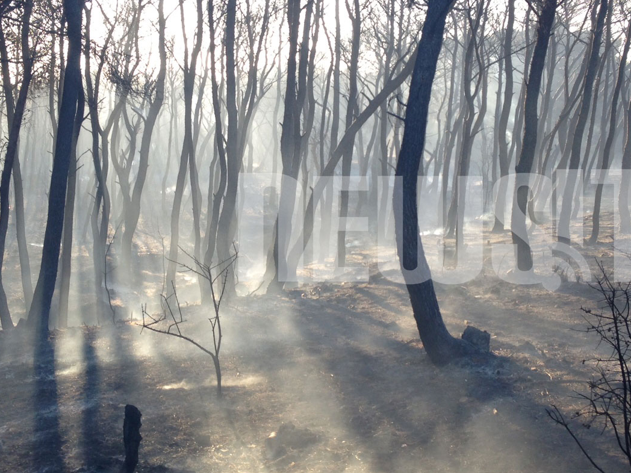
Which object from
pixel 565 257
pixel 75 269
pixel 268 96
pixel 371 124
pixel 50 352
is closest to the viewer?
pixel 50 352

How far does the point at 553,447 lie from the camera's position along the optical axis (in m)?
6.27

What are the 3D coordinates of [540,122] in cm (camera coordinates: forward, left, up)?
(2731, -944, 482)

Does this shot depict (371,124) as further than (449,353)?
Yes

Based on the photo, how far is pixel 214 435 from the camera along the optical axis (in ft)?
22.7

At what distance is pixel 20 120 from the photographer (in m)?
11.9

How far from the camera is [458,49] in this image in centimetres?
3982

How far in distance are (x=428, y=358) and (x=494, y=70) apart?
115 ft

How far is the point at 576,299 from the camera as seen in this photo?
38.2 feet

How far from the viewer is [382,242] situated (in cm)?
2432

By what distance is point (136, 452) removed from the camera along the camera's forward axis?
19.3ft

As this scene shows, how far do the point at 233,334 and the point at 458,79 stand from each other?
31.7 metres

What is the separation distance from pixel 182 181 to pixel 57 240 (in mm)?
7976

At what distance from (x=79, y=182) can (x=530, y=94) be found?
34617 mm

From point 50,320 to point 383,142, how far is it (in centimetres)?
1410

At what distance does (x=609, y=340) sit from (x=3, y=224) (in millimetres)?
10944

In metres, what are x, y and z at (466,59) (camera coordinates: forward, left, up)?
(18.93, -4.44, 5.23)

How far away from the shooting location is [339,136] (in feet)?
142

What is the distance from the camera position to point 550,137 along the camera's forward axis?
2038 cm

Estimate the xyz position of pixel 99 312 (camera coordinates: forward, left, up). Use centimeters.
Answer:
(1600, 550, -193)

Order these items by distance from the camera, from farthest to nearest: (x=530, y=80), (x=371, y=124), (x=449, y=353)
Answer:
(x=371, y=124), (x=530, y=80), (x=449, y=353)

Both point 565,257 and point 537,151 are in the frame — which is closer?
point 565,257

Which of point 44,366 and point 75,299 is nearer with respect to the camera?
point 44,366
